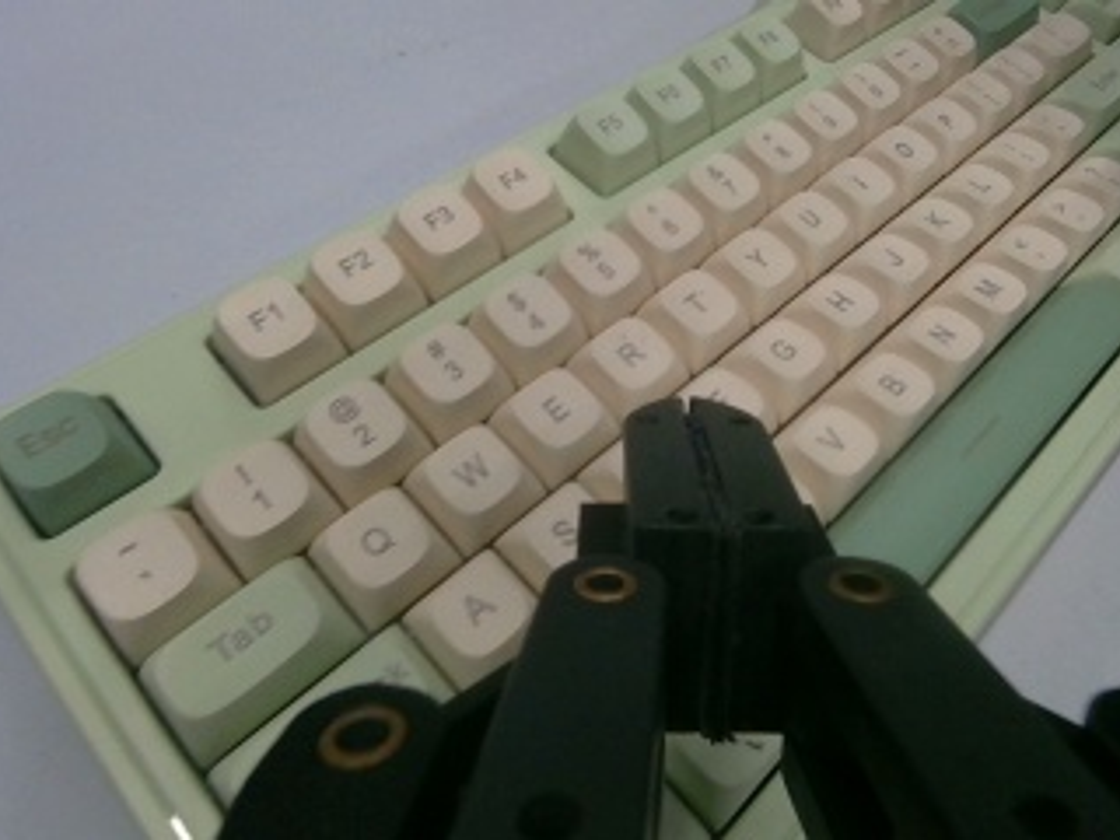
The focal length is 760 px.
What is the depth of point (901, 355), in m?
0.154
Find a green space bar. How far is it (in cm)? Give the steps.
Location: (908, 523)
Edge pixels: (957, 393), (1027, 456)
Size in the image = √((1027 - 957)² + (456 - 393)²) = 94 px
Physical size ≈ 1.7 cm
Depth = focal length × physical size / size in the image = 760 × 1.7 / 94 = 13.7 cm
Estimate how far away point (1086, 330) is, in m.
0.159
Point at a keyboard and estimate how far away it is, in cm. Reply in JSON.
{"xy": [890, 229], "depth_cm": 17.2}
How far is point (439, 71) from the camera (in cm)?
24.1
